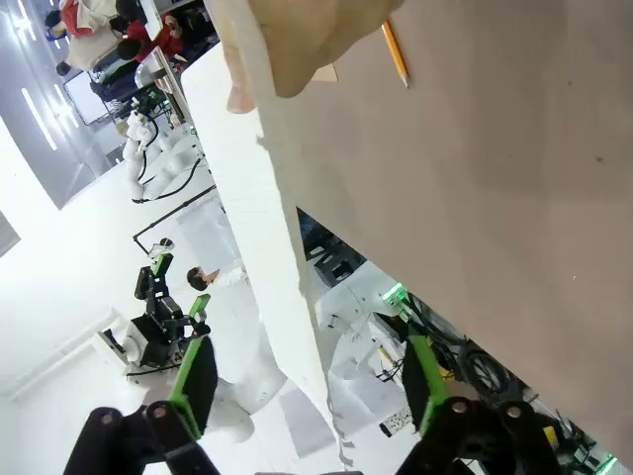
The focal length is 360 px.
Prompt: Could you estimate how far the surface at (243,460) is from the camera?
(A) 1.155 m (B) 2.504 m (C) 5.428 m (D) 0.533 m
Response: A

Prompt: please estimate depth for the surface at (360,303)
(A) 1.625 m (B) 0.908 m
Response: B

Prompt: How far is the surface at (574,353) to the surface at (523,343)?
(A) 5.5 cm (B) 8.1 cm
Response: B

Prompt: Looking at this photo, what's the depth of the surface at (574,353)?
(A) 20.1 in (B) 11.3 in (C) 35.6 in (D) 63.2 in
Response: B

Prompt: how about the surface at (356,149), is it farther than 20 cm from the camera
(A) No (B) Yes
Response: B

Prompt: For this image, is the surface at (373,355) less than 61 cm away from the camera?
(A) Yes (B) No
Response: B

